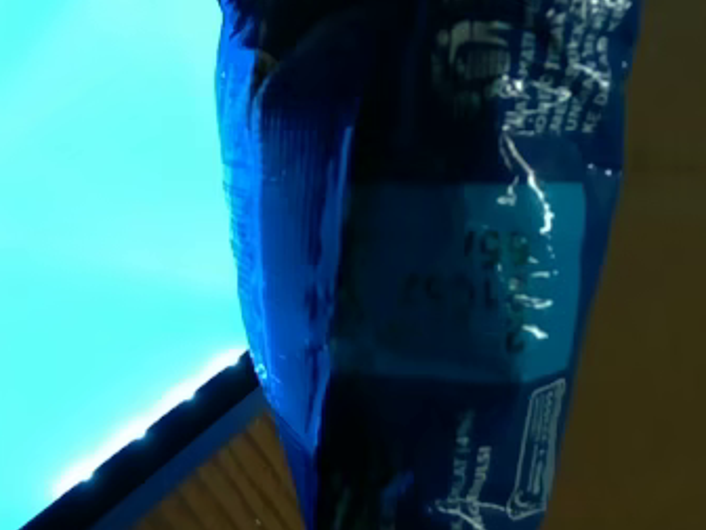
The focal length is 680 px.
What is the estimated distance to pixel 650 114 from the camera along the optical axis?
0.530 ft

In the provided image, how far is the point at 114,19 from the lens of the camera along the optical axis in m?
0.098

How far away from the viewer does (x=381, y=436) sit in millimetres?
63

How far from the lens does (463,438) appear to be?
0.200ft

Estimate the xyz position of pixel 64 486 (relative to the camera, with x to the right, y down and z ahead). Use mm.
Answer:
(-40, 31, 97)

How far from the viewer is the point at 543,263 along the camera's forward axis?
59mm

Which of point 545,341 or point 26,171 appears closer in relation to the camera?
point 545,341

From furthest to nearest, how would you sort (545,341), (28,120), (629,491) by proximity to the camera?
(629,491), (28,120), (545,341)

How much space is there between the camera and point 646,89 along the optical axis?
0.159 meters

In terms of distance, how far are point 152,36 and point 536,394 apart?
0.075m

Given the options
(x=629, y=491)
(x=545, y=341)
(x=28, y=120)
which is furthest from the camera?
(x=629, y=491)

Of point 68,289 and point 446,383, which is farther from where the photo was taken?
point 68,289

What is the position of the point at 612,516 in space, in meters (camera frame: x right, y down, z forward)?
(0.094, 0.091, 0.234)

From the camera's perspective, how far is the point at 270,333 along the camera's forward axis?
71mm

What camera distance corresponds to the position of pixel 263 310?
0.235 ft

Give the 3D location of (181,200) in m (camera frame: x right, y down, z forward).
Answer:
(-0.025, -0.009, 0.107)

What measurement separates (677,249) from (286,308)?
0.466 feet

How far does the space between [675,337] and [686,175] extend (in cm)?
5.0

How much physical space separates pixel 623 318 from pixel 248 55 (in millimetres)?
155

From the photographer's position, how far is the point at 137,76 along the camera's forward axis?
0.101 meters

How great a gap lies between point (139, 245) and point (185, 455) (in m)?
0.034
